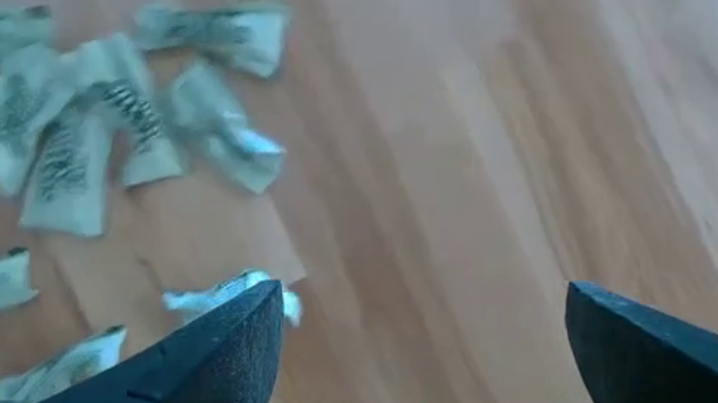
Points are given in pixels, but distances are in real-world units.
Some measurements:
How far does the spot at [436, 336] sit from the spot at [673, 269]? approx. 110 millimeters
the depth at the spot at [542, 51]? approx. 211 millimeters
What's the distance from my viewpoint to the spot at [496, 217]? approx. 206 millimeters
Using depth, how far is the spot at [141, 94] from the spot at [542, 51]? approx. 169 millimeters
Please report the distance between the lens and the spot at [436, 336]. approx. 202 millimeters
